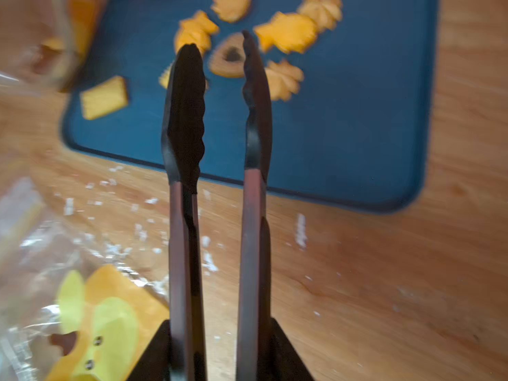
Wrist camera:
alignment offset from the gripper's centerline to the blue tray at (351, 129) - right by 12.5 cm, up by 4.6 cm
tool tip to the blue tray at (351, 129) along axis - 16.6 cm
